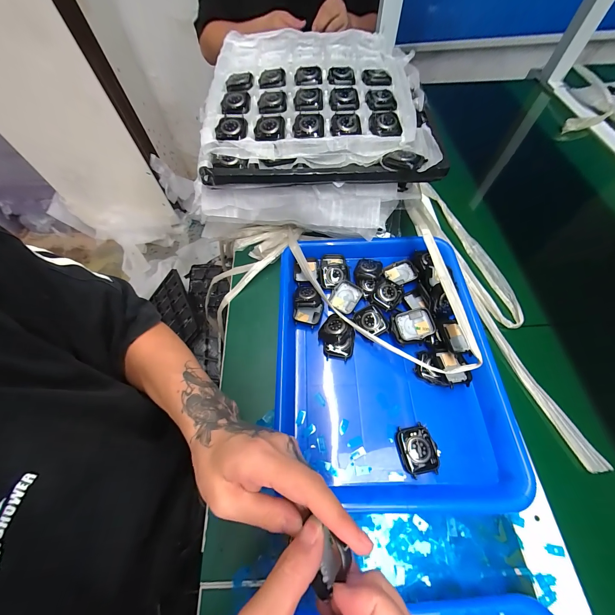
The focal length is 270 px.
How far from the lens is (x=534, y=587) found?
239mm

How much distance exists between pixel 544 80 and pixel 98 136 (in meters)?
1.443

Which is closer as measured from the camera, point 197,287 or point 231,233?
point 231,233

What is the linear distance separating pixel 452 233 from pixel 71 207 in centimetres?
155.6

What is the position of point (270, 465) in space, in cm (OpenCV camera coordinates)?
(-2.4, 10.3, 17.6)

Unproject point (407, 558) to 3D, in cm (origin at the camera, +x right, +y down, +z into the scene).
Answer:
(9.2, 23.3, 25.1)

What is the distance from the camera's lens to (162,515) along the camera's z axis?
0.298 metres

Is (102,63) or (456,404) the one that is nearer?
(456,404)

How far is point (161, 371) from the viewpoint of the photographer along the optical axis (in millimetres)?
289

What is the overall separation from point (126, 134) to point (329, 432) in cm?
133.7

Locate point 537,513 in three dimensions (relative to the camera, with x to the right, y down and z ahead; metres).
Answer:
(0.225, 0.201, 0.264)

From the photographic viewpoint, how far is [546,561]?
0.809 ft

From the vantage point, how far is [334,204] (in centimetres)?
36.9

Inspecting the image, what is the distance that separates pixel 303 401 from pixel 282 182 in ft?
0.891

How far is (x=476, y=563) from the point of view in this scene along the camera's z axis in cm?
24.9

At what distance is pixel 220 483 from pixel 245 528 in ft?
0.430

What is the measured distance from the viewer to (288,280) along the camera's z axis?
0.396 m

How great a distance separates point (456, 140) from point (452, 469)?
2.894ft

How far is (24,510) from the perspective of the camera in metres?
0.179

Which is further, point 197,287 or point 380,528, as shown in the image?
point 197,287

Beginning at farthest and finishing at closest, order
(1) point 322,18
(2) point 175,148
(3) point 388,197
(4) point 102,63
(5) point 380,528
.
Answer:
(2) point 175,148 → (4) point 102,63 → (1) point 322,18 → (3) point 388,197 → (5) point 380,528

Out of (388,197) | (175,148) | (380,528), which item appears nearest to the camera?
(380,528)

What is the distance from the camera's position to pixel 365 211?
0.367 m
